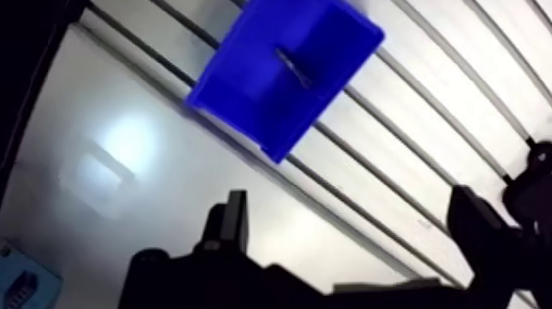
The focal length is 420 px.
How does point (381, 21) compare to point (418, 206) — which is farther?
point (418, 206)

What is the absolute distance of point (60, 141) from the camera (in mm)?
469

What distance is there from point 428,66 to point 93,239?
1.601 ft

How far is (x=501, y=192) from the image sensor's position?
1.455 feet

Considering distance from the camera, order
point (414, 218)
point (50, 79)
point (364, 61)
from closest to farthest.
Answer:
point (364, 61), point (50, 79), point (414, 218)

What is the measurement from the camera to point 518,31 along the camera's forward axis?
351 millimetres

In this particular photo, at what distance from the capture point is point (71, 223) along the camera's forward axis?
0.538 m

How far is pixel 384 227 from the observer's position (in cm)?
49.4

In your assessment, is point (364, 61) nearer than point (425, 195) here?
Yes

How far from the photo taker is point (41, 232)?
1.835 ft

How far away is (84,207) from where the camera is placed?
1.698 ft

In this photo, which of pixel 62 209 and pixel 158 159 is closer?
pixel 158 159

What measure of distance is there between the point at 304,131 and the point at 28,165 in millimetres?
387

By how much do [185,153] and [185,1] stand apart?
6.52 inches

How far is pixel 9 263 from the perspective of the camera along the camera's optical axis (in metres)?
0.569

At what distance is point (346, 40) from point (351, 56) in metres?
0.041

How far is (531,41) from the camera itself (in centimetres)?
35.4

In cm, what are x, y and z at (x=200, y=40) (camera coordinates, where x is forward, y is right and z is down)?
(40.1, -7.5, -11.3)

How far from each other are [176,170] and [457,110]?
12.36 inches

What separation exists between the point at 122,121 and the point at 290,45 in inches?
8.04

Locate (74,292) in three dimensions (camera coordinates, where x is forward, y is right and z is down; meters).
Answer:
(0.619, -0.339, 0.233)

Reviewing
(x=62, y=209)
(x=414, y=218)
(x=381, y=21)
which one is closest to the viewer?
(x=381, y=21)

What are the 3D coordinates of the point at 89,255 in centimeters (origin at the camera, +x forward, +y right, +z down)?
(56.5, -27.6, 15.0)
